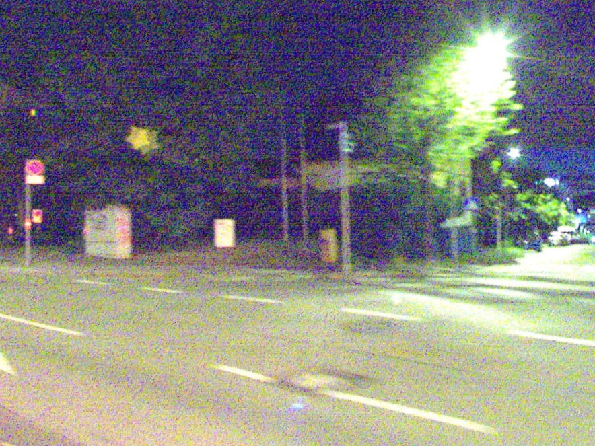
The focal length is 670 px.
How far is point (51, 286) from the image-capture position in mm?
14561

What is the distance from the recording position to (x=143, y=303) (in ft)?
36.2

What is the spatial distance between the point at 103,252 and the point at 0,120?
39.5 ft

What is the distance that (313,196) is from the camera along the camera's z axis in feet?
115

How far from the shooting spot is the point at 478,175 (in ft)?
150

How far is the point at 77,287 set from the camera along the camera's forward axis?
14095 mm

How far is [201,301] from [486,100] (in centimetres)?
1660

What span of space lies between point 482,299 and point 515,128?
1387 centimetres

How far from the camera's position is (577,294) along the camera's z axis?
38.3ft

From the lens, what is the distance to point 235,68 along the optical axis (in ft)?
75.9

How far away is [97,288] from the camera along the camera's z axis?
13860 millimetres

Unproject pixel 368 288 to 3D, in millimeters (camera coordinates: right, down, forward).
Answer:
(1336, 1188, 12451)

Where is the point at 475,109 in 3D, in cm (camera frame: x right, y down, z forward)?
(679, -420, 2481)

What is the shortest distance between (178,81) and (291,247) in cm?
718

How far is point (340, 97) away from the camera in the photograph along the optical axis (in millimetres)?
40444

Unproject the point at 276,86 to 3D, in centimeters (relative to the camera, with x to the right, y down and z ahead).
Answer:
(-74, -493, 2510)

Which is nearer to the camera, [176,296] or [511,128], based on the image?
[176,296]

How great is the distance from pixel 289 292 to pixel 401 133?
13.3 meters

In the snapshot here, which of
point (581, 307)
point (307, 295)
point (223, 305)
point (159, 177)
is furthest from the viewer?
point (159, 177)

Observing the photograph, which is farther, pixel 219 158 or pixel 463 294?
pixel 219 158

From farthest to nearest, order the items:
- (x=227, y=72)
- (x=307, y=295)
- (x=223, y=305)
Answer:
(x=227, y=72) → (x=307, y=295) → (x=223, y=305)

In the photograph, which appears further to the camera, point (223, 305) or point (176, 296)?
point (176, 296)

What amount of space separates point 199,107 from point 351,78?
530 cm
